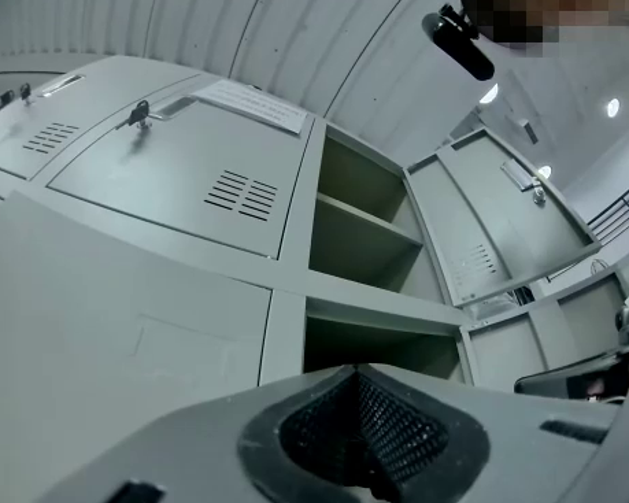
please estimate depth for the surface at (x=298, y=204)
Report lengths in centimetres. approx. 25 cm
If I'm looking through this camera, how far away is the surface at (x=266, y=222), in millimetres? approx. 217 mm
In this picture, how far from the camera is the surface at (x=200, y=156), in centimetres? approx. 23 cm
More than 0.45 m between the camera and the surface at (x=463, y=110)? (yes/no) yes
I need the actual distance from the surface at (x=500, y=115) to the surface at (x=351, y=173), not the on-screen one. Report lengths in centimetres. approx. 473 cm
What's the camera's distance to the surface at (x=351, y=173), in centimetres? approx. 55 cm
